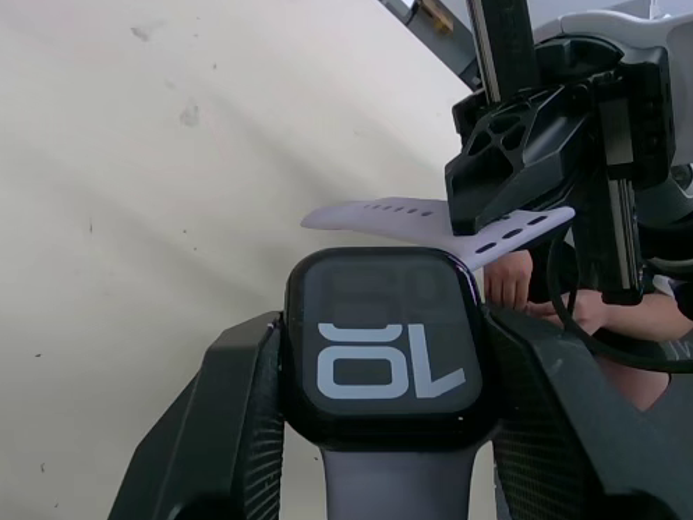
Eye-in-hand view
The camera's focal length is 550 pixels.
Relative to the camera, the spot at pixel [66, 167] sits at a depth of 8.0 inches.
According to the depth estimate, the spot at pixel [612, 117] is 6.4 inches from the camera.
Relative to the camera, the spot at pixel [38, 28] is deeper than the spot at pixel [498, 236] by 4.1 inches.
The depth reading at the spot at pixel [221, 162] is 10.3 inches.
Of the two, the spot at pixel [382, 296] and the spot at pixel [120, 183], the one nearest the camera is the spot at pixel [382, 296].
